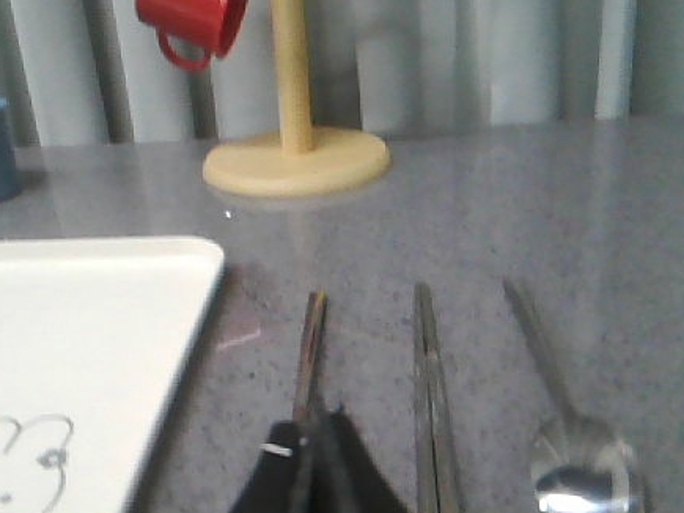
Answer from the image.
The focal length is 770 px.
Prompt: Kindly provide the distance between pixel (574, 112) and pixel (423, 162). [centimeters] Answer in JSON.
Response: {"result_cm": 18}

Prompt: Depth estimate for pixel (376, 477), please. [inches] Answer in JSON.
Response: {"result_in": 4}

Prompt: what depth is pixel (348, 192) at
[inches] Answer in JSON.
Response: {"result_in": 22}

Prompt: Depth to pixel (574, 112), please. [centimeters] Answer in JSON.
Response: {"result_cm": 71}

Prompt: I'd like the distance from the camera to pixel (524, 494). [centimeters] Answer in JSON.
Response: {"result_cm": 27}

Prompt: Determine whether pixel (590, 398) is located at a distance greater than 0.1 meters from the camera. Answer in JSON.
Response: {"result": true}

